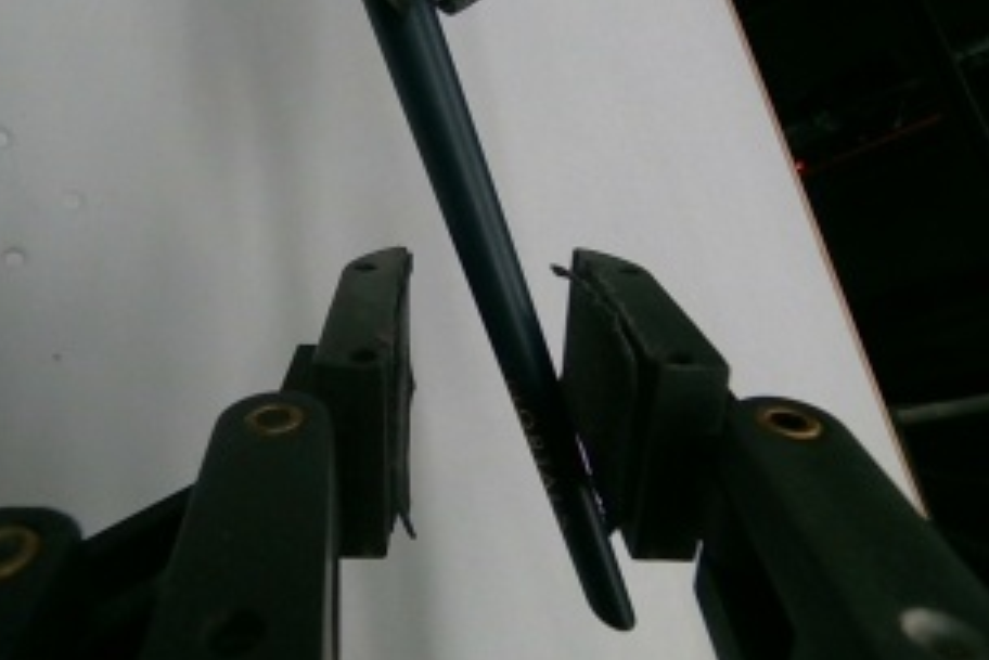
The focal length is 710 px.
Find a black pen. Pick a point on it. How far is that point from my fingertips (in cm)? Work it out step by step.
Where the fingertips would meet: pixel (484, 323), depth ≈ 11.2 cm
Black pen: pixel (408, 30), depth ≈ 8.1 cm
Ahead = object depth − fingertip depth = 8.1 − 11.2 = -3.1 cm
Right of the fingertips ≈ -1.1 cm
Down from the fingertips ≈ -3.5 cm
Straight-line distance = √(ahead² + right² + down²) = √((-3.1)² + (-1.1)² + (-3.5)²) = 4.8 cm
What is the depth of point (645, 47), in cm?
34.2
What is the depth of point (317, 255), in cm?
15.7
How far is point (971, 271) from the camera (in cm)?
148.4
